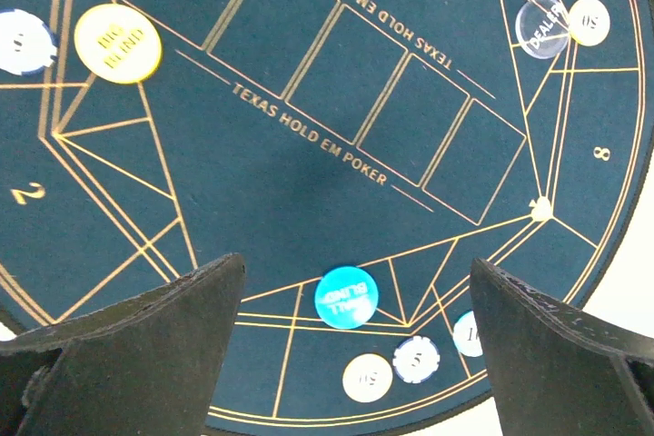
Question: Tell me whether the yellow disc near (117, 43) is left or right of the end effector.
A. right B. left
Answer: B.

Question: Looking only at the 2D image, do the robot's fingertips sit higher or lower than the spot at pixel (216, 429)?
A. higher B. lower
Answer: A.

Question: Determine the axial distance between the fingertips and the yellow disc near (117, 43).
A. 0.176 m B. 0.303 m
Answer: A.

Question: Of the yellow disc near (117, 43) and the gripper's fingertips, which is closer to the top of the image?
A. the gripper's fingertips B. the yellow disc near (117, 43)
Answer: B.

